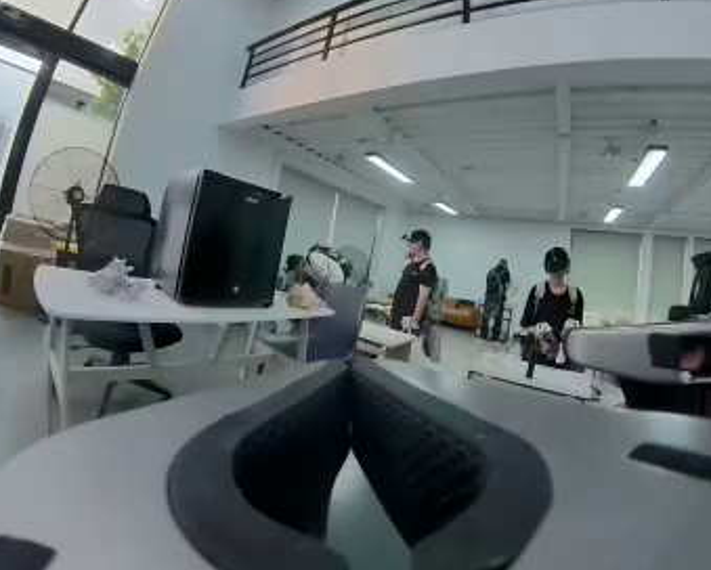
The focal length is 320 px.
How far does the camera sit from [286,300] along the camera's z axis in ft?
5.012

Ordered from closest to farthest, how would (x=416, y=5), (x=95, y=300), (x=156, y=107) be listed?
(x=95, y=300)
(x=416, y=5)
(x=156, y=107)

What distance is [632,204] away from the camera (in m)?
4.223

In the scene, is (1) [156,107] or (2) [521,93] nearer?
(2) [521,93]

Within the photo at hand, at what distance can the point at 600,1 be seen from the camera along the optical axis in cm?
135.2

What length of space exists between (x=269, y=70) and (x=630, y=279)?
7.588m

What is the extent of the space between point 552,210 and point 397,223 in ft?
10.597

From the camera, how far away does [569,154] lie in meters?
2.882

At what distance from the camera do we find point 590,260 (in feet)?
19.180

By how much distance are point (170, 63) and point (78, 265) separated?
3.127 meters

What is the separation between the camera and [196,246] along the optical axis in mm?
1029

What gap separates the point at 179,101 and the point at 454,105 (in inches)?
130.73

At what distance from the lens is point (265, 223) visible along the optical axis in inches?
47.86

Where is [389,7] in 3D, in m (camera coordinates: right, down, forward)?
(0.356, -2.701, 2.332)

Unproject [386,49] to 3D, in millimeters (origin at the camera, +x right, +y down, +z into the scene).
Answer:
(287, -2003, 2208)

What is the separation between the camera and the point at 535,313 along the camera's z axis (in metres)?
2.108

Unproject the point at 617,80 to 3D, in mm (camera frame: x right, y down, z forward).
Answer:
(1778, -1244, 1444)

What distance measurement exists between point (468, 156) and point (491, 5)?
218.4 cm

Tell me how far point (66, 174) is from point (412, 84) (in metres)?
3.278

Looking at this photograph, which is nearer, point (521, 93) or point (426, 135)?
point (521, 93)

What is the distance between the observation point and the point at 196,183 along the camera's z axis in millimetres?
998

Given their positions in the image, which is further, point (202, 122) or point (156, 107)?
point (202, 122)

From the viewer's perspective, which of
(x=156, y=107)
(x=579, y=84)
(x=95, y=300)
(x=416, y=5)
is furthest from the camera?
(x=156, y=107)
